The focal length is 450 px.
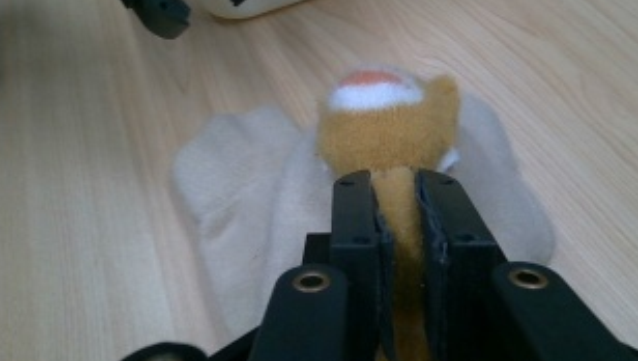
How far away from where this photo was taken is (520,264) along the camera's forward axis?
7.1cm

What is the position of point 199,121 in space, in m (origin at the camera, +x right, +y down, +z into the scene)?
(-0.073, -0.037, 0.287)

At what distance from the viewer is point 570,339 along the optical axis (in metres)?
0.05

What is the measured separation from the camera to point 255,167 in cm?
25.0

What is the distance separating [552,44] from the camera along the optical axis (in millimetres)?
290

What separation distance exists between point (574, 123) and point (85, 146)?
29.4 cm

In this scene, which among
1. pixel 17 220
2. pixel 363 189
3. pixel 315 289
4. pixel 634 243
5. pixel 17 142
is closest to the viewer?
pixel 315 289

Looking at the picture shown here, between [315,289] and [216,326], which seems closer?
[315,289]

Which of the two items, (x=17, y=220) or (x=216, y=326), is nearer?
(x=216, y=326)

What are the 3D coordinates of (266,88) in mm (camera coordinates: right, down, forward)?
(-34, -60, 296)

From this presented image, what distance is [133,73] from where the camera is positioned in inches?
12.55

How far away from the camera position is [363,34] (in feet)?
1.03

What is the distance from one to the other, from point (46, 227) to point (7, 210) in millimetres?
29

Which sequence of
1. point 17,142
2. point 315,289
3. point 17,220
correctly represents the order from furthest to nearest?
1. point 17,142
2. point 17,220
3. point 315,289

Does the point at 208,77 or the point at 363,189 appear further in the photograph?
the point at 208,77

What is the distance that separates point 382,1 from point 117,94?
0.20 m

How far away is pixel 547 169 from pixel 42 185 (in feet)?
0.94

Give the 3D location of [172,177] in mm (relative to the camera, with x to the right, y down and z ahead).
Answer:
(-81, -2, 260)

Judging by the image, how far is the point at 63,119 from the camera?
302 mm

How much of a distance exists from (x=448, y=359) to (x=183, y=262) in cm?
18.3

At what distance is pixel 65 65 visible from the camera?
331mm

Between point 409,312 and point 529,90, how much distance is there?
22.8 cm

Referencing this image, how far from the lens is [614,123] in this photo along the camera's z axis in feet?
0.82
